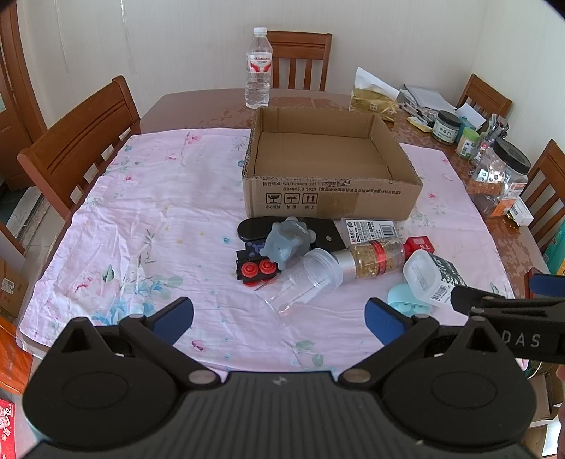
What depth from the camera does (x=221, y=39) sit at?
1.07 meters

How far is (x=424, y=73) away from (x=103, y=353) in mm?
1765

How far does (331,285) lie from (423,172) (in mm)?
363

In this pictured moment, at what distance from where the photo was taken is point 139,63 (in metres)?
1.11

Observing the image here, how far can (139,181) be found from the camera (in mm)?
431

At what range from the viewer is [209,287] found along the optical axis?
31.1 cm

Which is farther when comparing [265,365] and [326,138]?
[326,138]

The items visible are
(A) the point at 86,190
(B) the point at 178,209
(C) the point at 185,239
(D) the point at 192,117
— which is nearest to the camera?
(C) the point at 185,239

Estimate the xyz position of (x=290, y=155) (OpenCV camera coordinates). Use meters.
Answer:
(0.020, -0.152, 0.471)

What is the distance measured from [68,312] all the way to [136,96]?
1.52 metres

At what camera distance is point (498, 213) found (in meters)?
0.40

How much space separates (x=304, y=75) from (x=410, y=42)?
2.200 ft

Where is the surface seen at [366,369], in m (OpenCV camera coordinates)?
(0.024, 0.036, 0.062)

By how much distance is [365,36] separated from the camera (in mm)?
1051

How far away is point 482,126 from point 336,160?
4.068 ft

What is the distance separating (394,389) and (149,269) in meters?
0.33

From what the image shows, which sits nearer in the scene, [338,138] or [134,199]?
[134,199]

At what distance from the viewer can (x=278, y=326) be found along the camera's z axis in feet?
0.93

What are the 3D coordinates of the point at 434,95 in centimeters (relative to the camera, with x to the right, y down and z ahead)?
(90.7, -82.9, 117.2)

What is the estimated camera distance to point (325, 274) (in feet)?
0.96

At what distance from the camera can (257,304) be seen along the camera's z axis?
11.81 inches

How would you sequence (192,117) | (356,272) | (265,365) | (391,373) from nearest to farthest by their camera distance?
(391,373)
(265,365)
(356,272)
(192,117)

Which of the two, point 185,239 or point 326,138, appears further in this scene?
point 326,138
